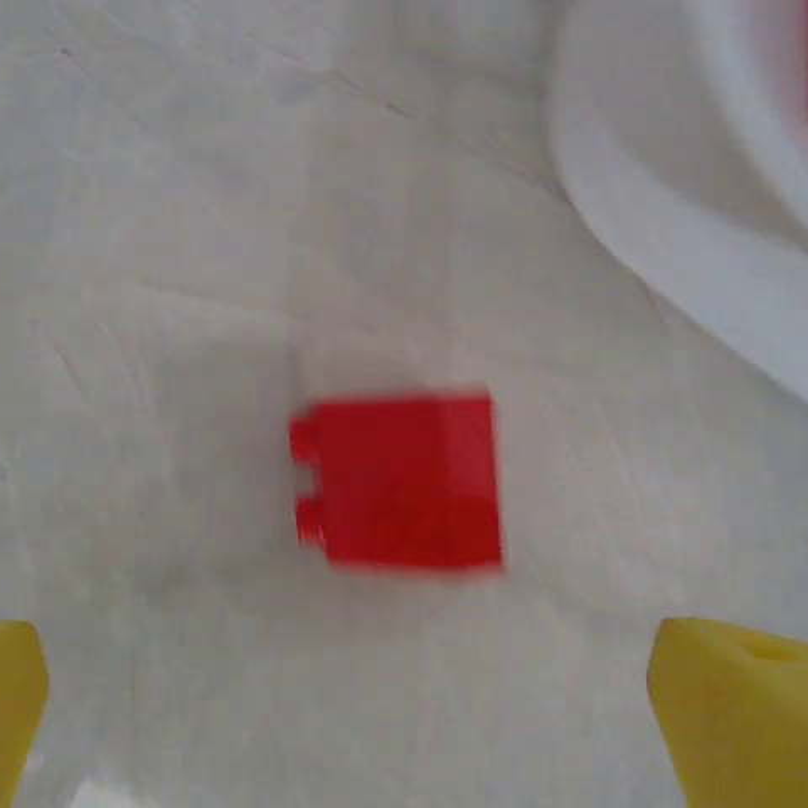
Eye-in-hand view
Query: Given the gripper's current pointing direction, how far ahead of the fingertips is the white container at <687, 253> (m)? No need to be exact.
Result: 0.08
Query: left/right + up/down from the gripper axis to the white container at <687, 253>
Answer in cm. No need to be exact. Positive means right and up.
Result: 8, 4
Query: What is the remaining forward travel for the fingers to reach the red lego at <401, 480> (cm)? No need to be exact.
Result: 3
